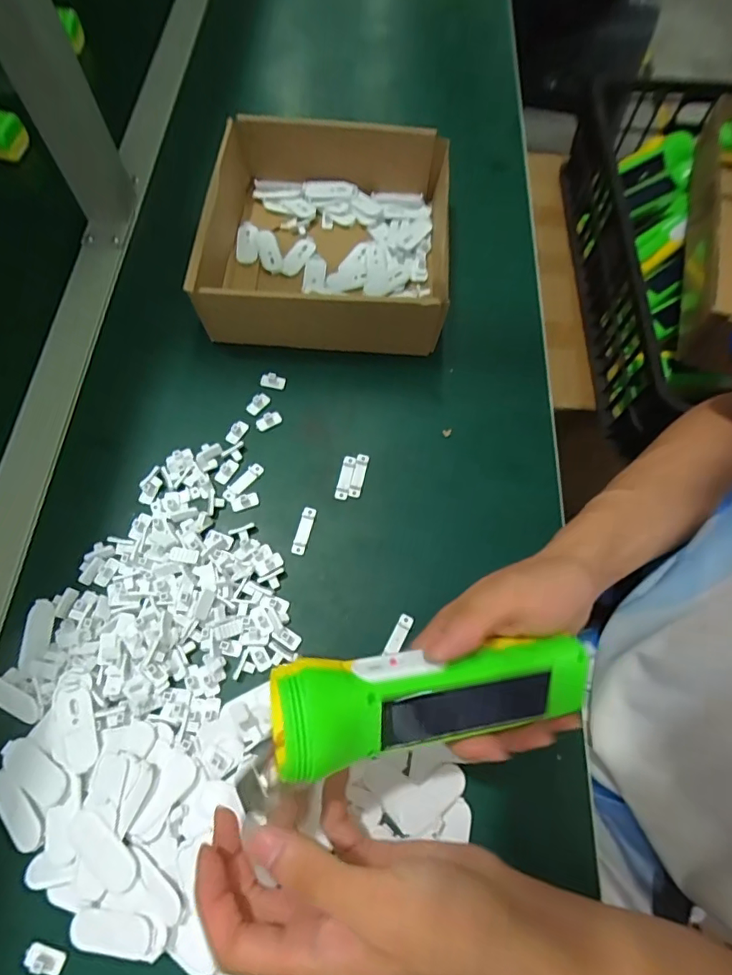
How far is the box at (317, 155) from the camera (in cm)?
45.3
